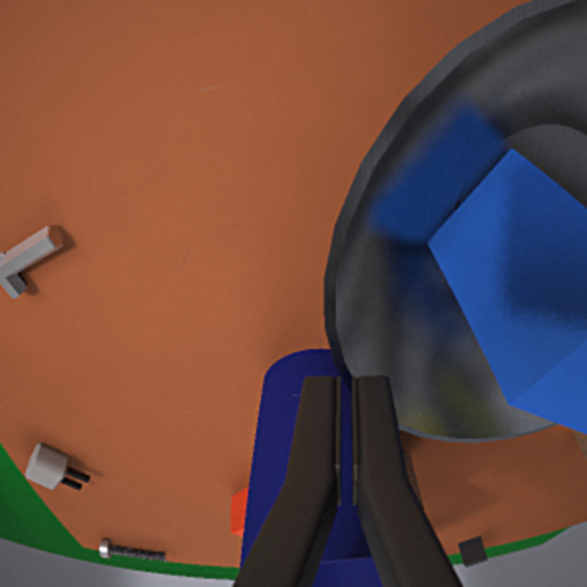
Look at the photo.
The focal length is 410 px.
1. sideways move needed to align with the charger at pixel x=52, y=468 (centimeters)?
left by 19.1 cm
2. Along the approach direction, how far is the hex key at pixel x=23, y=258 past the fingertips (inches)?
1.5 in
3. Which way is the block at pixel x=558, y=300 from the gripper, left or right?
right
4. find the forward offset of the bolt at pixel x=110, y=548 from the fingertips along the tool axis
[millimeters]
34 mm
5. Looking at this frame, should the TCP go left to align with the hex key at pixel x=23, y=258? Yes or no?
yes
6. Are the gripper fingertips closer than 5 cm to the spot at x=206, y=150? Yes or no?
no
